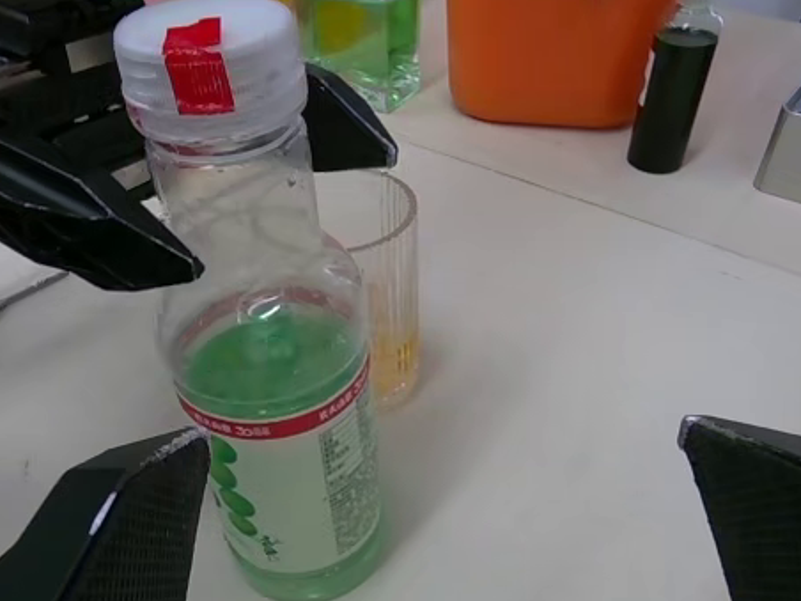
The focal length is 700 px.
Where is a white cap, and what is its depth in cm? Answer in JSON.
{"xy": [213, 71], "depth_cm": 13.5}
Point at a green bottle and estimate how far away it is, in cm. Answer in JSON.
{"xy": [358, 18], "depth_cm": 51.4}
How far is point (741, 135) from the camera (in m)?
0.50
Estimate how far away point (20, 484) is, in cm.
30.6
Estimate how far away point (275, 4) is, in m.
0.15
